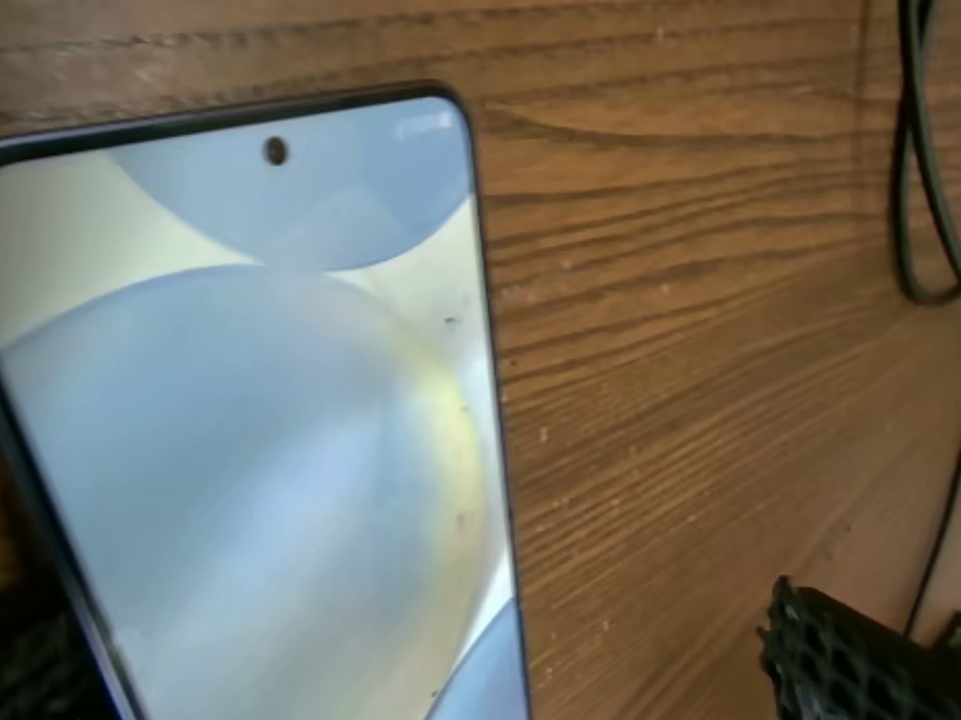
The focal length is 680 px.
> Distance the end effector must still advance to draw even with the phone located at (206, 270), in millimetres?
Approximately 12 millimetres
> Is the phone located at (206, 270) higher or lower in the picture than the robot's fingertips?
Higher
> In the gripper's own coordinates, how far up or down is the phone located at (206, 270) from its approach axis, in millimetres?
46 millimetres up
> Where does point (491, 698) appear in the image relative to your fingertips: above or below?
Below
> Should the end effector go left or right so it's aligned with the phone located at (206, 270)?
Left
